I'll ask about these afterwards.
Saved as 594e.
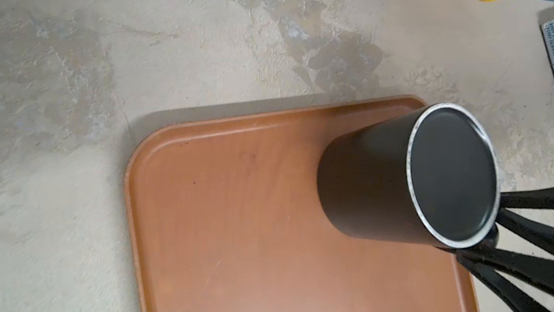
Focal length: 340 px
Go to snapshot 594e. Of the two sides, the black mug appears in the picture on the right.
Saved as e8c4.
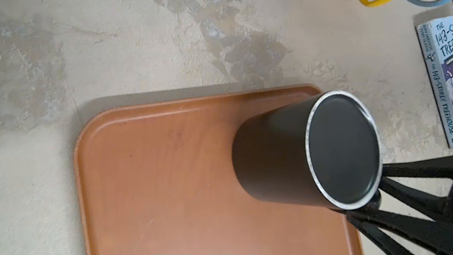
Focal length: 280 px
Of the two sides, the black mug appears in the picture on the right.
